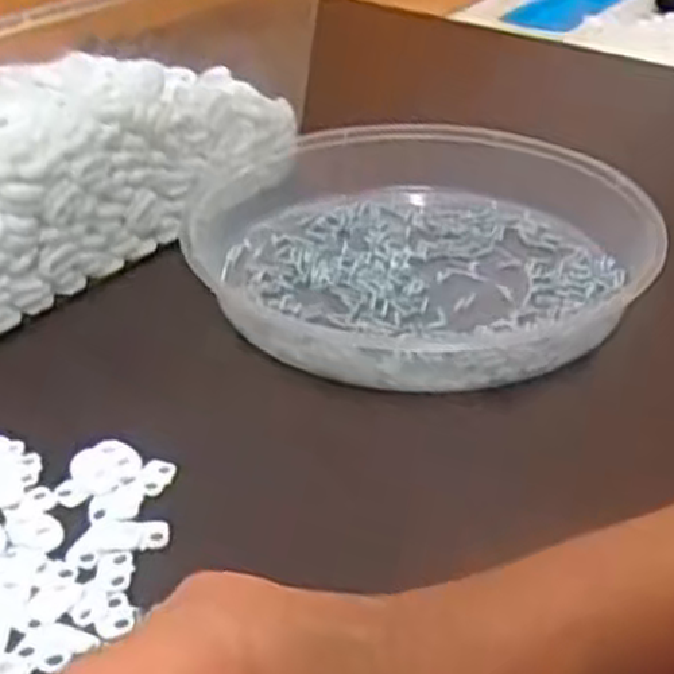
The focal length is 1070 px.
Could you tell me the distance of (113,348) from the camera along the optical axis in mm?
525

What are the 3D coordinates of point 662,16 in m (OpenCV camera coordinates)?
(0.414, -0.405, 1.337)

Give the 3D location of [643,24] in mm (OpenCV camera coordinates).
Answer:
(388, -392, 1331)

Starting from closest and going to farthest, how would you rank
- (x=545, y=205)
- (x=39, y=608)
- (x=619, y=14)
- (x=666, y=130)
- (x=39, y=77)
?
(x=39, y=608)
(x=39, y=77)
(x=545, y=205)
(x=666, y=130)
(x=619, y=14)

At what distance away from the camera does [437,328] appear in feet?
1.67

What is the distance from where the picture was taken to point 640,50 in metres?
1.28

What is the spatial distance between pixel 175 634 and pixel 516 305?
345 millimetres

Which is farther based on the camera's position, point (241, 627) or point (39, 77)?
point (39, 77)

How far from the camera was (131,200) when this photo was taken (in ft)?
1.79

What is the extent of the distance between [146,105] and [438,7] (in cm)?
133.4

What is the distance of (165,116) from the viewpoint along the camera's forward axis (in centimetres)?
53.7

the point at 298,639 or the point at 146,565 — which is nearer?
the point at 298,639

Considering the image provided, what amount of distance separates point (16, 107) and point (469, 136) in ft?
0.83

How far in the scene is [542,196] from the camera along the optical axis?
2.039ft

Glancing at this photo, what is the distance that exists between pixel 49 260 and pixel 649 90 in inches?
21.60

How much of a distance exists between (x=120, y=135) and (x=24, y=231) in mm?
65

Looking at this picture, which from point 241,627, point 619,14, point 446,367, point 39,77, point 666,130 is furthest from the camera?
point 619,14

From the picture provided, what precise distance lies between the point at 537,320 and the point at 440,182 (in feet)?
0.55

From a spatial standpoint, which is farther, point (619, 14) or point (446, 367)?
point (619, 14)

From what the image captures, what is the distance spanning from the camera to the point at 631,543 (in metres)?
0.27

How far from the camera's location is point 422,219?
0.61 m

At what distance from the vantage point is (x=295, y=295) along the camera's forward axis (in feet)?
1.75

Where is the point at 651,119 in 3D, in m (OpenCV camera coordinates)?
(0.268, -0.184, 0.892)
